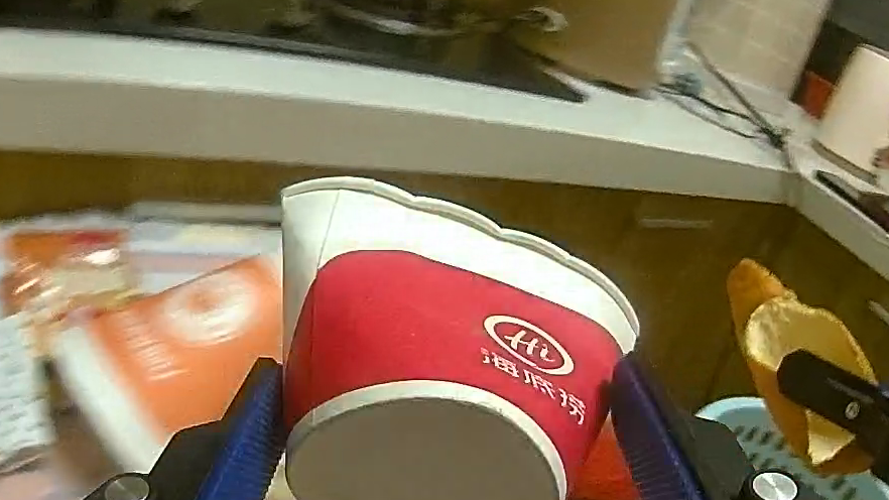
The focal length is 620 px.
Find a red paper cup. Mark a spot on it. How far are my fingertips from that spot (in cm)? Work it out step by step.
Where the fingertips would meet: pixel (453, 375), depth ≈ 13.1 cm
Red paper cup: pixel (446, 373), depth ≈ 9.5 cm
Ahead = object depth - fingertip depth = 9.5 - 13.1 = -3.6 cm
Right of the fingertips ≈ -0.1 cm
Down from the fingertips ≈ -1.0 cm
Distance = sqrt(ahead^2 + right^2 + down^2) = sqrt((-3.6)^2 + (-0.1)^2 + (-1.0)^2) = 3.7 cm
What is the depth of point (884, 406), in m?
0.147
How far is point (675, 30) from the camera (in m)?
0.752
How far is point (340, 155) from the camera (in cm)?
43.7
